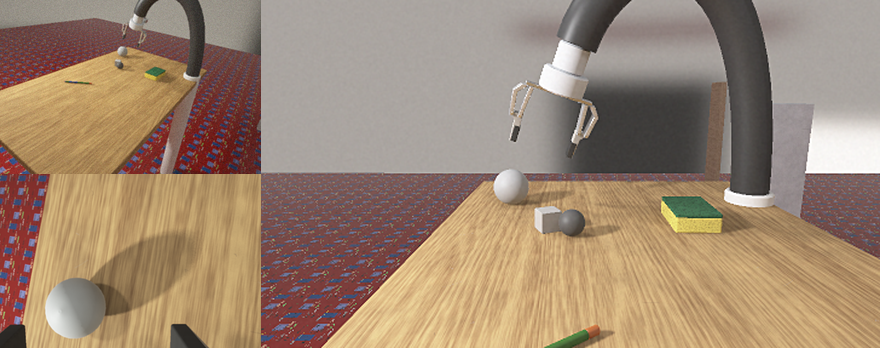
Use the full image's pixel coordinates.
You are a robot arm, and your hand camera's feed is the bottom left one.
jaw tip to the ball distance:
0.063 meters
